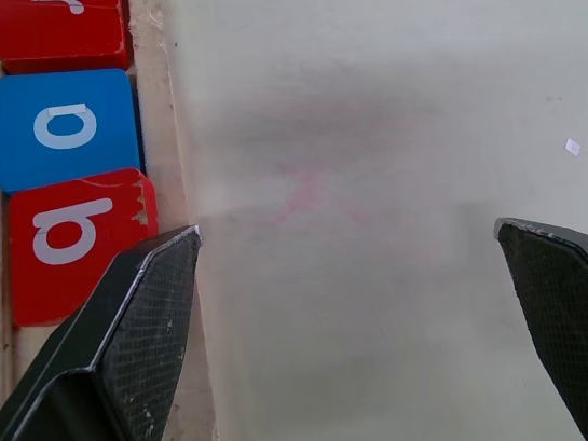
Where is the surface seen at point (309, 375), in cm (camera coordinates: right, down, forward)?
(0.4, 3.6, 10.1)

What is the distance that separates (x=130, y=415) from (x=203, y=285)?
42 millimetres

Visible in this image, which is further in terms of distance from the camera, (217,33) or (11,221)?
(217,33)

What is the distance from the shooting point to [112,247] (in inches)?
3.78

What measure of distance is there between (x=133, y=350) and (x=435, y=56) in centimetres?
12.4

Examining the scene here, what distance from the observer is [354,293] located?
10.8 cm

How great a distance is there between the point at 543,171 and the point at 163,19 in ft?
0.397

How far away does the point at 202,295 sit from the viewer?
0.334ft

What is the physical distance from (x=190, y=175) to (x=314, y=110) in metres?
0.040

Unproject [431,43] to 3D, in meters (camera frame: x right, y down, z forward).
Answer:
(0.045, -0.058, 0.137)

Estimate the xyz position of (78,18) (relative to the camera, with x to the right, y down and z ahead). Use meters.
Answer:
(-0.058, -0.054, 0.112)

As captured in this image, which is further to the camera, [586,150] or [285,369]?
[586,150]

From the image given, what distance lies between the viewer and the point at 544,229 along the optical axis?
0.086 metres

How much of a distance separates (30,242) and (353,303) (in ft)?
0.248

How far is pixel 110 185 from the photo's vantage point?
0.100 metres

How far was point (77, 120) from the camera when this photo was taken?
104 mm

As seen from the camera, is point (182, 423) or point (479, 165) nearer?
point (182, 423)

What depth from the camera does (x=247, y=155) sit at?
0.115 meters

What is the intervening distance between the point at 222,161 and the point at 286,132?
0.79 inches

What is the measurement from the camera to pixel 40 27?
0.109 metres

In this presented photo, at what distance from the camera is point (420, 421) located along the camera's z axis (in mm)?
100
